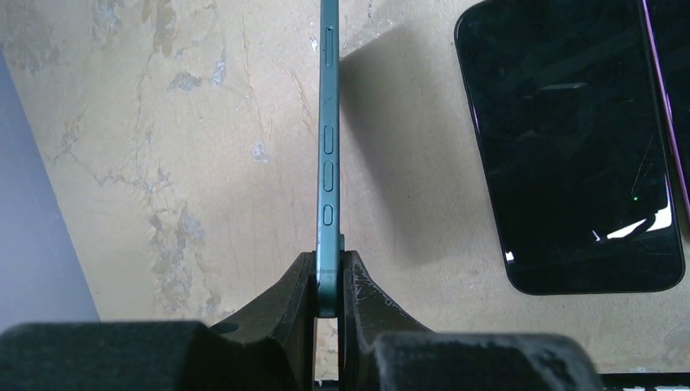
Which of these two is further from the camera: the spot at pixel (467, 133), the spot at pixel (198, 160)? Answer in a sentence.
The farther one is the spot at pixel (198, 160).
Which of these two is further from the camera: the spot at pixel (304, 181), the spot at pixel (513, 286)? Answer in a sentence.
The farther one is the spot at pixel (304, 181).
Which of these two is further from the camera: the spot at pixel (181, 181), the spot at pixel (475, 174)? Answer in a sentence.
The farther one is the spot at pixel (181, 181).
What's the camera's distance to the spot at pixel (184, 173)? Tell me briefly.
30.2cm or so.
